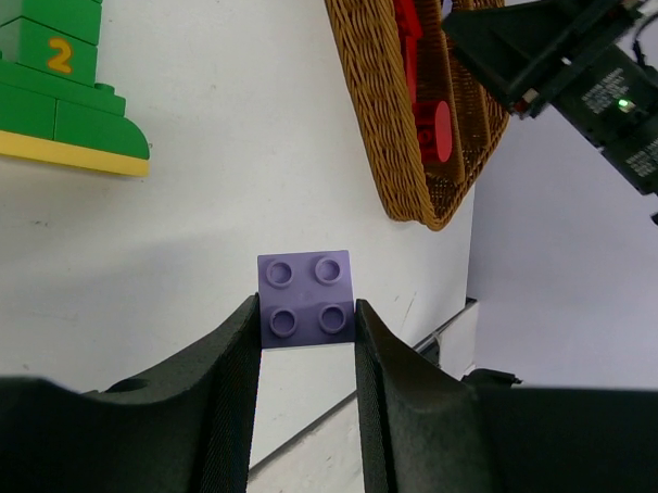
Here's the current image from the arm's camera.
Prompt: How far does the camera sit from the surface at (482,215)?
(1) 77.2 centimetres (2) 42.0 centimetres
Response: (1) 77.2 centimetres

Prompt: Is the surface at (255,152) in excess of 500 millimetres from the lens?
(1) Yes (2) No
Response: (2) No

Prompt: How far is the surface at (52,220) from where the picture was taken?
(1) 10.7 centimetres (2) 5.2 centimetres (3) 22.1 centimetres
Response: (3) 22.1 centimetres

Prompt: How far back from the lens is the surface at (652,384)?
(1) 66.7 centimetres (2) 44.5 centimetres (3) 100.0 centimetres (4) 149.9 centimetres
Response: (1) 66.7 centimetres

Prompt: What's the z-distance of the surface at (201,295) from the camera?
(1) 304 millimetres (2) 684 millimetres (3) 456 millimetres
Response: (1) 304 millimetres

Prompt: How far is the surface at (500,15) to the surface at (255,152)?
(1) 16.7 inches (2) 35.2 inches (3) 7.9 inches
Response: (3) 7.9 inches

